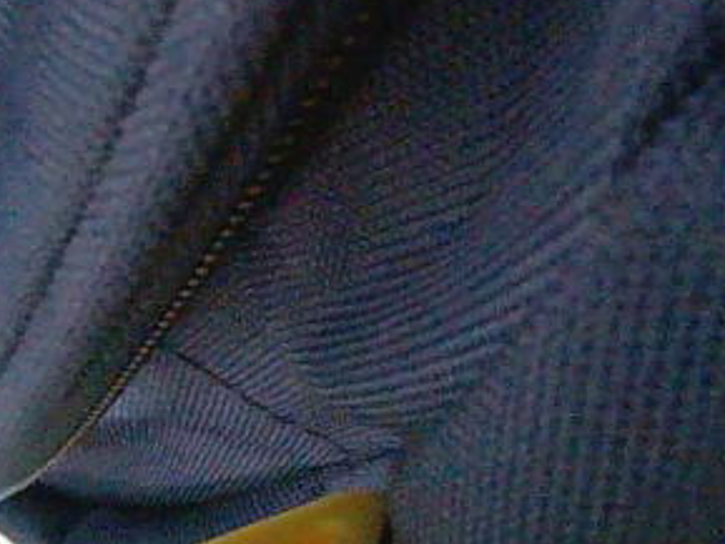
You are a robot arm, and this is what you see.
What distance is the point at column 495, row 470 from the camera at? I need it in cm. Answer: about 6.3 centimeters
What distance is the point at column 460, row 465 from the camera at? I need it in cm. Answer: about 6.6 centimeters
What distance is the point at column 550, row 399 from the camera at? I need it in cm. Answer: about 5.9 centimeters
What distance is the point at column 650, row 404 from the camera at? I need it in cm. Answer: about 5.7 centimeters
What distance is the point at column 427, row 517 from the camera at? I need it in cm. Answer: about 7.0 centimeters
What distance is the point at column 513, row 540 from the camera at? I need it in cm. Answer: about 6.3 centimeters
